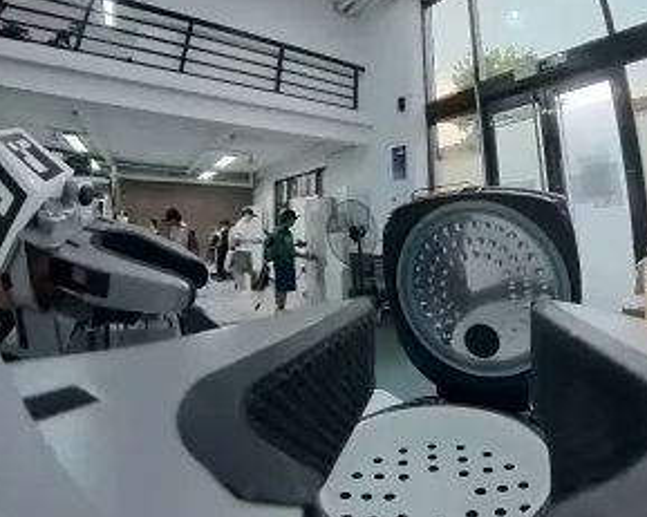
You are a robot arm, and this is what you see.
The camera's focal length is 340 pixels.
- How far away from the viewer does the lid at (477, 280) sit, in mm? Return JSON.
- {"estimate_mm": 413}
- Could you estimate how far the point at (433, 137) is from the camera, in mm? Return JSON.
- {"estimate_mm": 4152}
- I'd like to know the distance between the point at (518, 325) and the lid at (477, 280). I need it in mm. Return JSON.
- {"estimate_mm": 75}
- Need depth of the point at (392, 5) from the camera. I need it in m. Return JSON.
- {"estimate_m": 4.197}
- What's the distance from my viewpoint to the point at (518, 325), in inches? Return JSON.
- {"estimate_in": 15.0}
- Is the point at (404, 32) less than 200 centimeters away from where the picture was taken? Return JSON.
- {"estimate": false}
